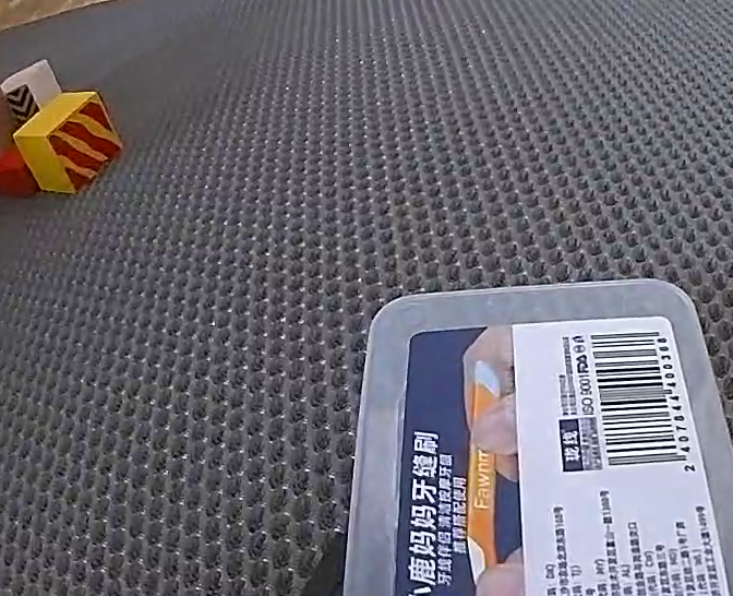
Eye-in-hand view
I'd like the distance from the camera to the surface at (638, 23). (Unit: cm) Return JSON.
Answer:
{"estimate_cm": 32.1}
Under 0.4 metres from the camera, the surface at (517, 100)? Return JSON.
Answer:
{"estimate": true}
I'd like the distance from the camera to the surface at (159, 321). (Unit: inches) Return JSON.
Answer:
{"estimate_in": 9.5}
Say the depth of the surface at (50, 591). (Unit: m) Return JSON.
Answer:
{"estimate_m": 0.179}
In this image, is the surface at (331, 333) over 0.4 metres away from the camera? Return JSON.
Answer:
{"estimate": false}
